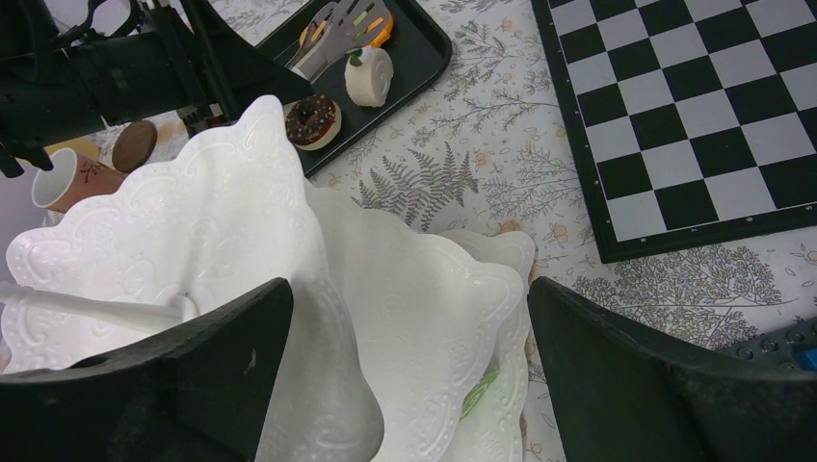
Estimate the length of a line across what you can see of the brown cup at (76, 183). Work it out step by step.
Actual size ~ 7.4 cm
Opposite edges: (62, 212), (89, 158)
Size in pixels = sqrt((89 - 62)**2 + (212 - 158)**2) = 60 px
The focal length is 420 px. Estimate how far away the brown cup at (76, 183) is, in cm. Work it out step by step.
Distance = focal length * actual size / size in pixels = 420 * 7.4 / 60 = 51.8 cm
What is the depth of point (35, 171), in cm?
71.3
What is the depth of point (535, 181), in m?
0.39
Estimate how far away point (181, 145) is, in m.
0.60
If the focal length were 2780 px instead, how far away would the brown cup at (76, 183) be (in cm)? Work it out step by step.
Distance = focal length * actual size / size in pixels = 2780 * 7.4 / 60 = 342.9 cm
